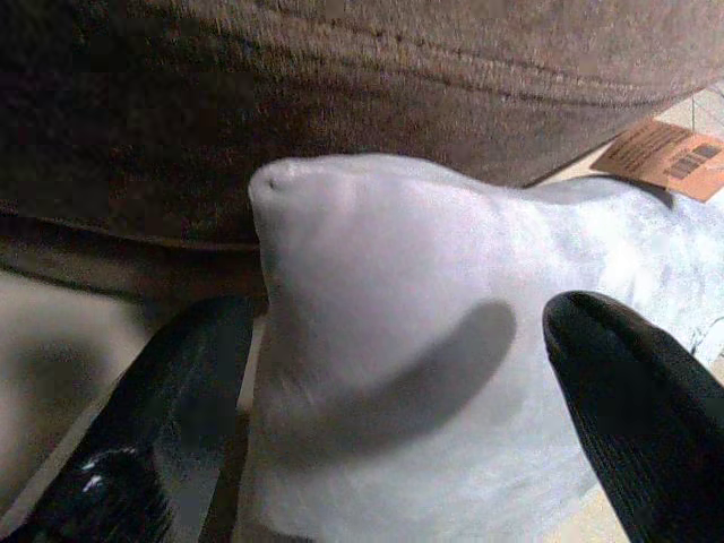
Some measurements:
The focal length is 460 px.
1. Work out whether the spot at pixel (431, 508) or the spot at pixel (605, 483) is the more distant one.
The spot at pixel (431, 508).
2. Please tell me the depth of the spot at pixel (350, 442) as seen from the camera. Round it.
~0.13 metres.
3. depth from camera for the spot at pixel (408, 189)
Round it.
~0.11 metres.
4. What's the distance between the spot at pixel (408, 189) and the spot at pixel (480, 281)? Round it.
~0.03 metres.
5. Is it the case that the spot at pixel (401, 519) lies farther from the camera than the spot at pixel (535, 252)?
Yes.
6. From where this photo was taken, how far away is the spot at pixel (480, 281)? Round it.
~0.12 metres.
